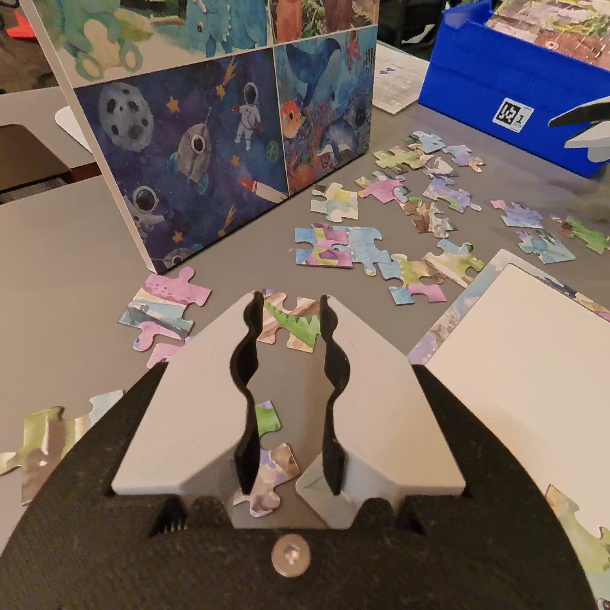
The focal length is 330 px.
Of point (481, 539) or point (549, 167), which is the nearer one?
point (481, 539)

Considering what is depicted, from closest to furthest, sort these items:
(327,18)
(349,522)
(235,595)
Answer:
(235,595) < (349,522) < (327,18)

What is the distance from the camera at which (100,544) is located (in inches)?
1.99

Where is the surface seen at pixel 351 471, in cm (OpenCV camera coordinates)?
(1.0, 3.6, 6.8)

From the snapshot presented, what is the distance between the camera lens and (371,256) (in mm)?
292

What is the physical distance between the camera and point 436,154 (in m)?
0.439

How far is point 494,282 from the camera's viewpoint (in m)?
0.296

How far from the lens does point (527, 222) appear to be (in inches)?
14.56

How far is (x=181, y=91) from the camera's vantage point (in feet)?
0.687

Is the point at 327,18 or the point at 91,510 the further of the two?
the point at 327,18

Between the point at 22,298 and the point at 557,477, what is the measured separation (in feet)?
1.146

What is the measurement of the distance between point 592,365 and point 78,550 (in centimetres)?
32.6

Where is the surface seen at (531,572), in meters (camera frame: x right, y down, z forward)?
(0.036, 0.043, 0.049)

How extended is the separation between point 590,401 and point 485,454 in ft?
0.761

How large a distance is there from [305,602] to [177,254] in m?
0.234

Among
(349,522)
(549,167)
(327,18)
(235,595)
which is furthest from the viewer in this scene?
(549,167)

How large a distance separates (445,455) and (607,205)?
523 millimetres

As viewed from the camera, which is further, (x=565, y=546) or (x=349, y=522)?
(x=349, y=522)

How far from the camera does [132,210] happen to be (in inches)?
8.08

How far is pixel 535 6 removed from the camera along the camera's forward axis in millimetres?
560

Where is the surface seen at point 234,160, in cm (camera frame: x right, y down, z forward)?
(-5.4, -10.8, 25.7)

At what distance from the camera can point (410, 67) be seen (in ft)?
2.102
